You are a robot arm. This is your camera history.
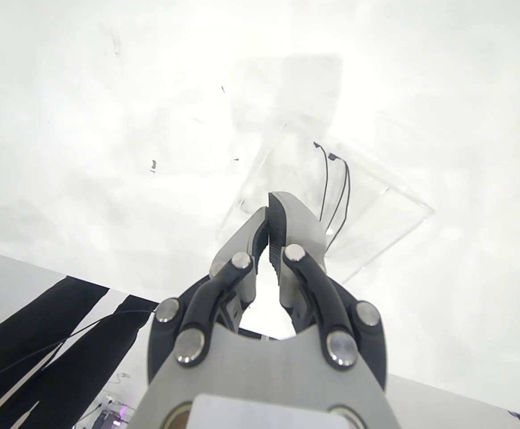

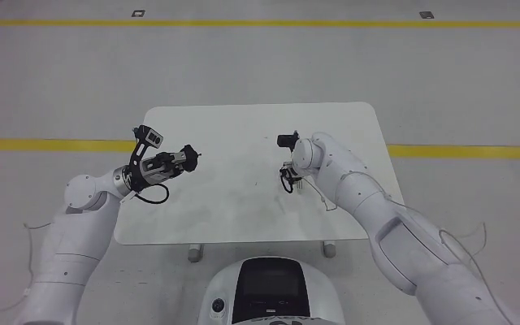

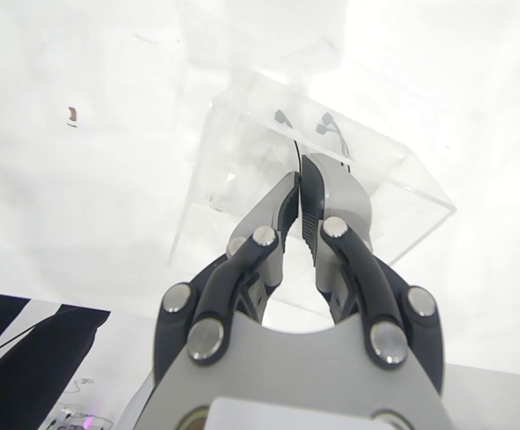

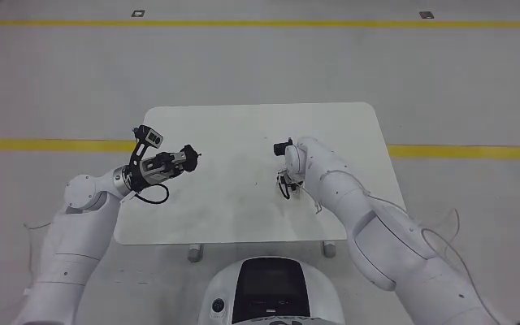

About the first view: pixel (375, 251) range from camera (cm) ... 17
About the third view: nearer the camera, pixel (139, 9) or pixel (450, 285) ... pixel (139, 9)
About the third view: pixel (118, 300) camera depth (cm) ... 27
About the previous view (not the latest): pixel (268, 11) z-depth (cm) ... 8
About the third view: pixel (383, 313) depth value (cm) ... 6
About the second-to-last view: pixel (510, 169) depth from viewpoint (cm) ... 10
